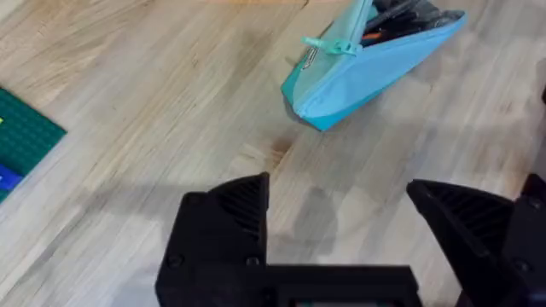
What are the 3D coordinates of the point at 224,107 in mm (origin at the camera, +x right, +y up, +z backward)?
(-52, 57, -355)

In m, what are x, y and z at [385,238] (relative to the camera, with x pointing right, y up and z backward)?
(0.140, -0.099, -0.379)

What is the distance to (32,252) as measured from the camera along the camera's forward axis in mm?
285

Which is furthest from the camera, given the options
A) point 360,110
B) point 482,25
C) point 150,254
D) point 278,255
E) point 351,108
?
point 482,25

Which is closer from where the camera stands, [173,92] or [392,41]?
[392,41]

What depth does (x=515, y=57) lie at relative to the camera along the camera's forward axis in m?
0.494

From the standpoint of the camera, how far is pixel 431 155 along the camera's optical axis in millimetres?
418

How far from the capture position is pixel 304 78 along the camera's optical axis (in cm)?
33.8

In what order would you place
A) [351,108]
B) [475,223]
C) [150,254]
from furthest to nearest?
[351,108] → [150,254] → [475,223]

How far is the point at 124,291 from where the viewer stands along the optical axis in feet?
0.980

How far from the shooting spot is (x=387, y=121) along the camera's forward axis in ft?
1.343

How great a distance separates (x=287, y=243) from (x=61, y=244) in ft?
0.732

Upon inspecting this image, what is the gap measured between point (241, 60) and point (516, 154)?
423mm

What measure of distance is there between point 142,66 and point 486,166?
18.54 inches

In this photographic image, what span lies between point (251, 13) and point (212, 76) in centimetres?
9.9

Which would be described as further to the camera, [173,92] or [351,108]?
[351,108]

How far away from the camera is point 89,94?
1.051ft

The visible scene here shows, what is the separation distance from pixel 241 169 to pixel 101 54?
0.631ft

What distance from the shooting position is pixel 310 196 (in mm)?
364

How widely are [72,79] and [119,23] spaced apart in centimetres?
8.0

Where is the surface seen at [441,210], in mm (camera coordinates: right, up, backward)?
(104, -32, -188)

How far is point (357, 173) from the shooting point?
0.385 m

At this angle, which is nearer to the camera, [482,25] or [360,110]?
[360,110]
